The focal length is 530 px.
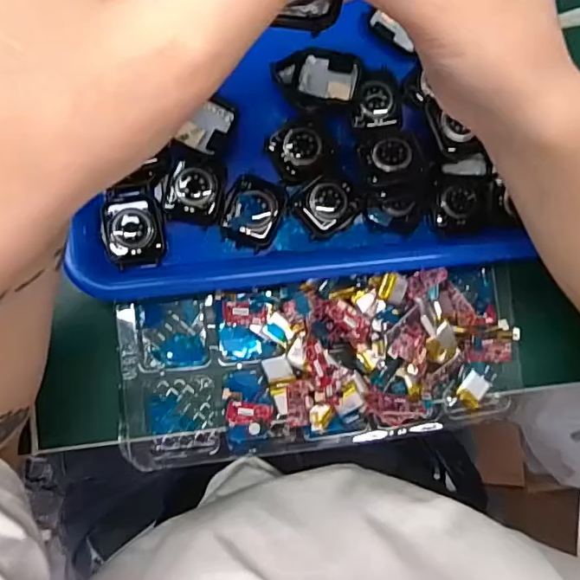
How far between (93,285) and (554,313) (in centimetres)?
29.9

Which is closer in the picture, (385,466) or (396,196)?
(396,196)

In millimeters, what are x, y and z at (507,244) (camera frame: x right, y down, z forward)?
(144, -30, 352)

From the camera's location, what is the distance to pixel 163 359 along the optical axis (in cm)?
35.2

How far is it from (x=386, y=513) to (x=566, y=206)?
8.18 inches

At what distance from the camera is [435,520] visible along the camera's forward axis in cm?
32.1

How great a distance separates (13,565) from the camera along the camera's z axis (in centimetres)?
25.0

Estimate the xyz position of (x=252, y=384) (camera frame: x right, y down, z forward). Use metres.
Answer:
(-0.025, 0.063, 0.356)

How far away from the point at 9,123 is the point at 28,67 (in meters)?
0.01

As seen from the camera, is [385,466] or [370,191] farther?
[385,466]

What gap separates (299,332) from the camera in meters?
0.34

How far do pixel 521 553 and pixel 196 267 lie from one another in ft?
0.81

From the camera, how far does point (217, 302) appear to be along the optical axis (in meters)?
0.35

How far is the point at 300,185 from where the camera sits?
34.4 cm

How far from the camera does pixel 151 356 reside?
1.151 feet

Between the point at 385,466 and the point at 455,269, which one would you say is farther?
the point at 385,466

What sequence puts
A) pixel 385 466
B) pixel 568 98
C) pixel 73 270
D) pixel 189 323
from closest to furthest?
pixel 568 98 < pixel 73 270 < pixel 189 323 < pixel 385 466

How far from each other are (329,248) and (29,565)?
0.24 m

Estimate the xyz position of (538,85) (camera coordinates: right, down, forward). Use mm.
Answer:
(91, -75, 194)

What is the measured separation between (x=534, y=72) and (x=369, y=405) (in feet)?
0.74

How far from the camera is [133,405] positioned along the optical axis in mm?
338

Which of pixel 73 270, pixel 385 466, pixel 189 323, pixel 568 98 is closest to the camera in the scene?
pixel 568 98

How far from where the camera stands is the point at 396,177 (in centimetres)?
34.5
